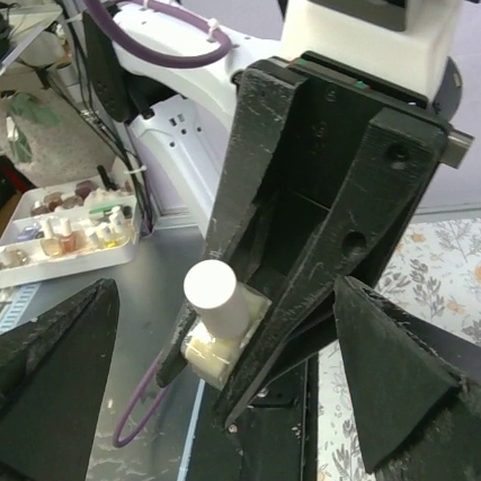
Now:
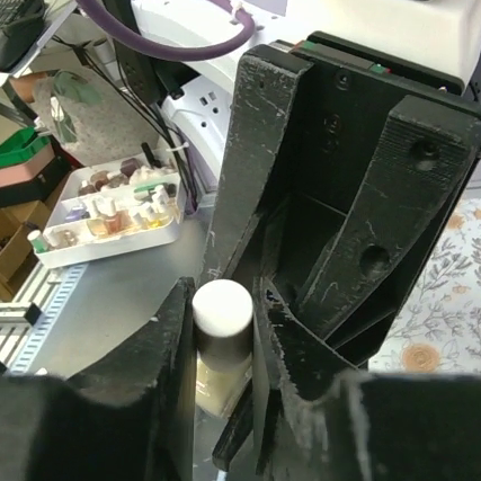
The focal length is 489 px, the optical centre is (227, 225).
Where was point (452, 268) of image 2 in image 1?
[393, 286]
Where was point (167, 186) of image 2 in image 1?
[123, 208]
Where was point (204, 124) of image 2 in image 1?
[172, 144]
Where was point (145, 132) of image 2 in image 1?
[102, 155]
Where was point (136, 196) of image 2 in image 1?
[92, 217]
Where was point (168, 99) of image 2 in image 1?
[138, 118]
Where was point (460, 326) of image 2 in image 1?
hidden
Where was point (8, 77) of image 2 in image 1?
out of view
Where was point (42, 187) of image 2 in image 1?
out of view
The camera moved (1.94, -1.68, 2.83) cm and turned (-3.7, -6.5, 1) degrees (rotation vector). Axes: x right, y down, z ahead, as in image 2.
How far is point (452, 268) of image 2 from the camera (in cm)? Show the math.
Match in image 1: (393, 286)
Lens distortion: small
Without the rotation = (393, 286) rotated by (3.7, 6.5, -1) degrees = (457, 253)
Disparity in y = 253 − 268 = -15 px
Pixels from centre = 253 − 225 = 28 px
Depth = (focal length × move down − pixels from centre × move ahead) / disparity = (489 × (-1.68) − 28 × 2.83) / (-15) = (-821.52 − 79.24) / (-15) = -900.76 / (-15) = 60.1 cm
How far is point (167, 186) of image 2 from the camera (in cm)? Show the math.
Match in image 1: (123, 208)
Lens distortion: small
Without the rotation = (123, 208) rotated by (3.7, 6.5, -1) degrees = (179, 178)
Disparity in x = 179 − 167 = 12 px
Pixels from centre = 179 − 227 = -48 px
Depth = (focal length × move right − pixels from centre × move ahead) / disparity = (489 × 1.94 − (-48) × 2.83) / 12 = (948.66 − (-135.84)) / 12 = 1084.5 / 12 = 90.4 cm
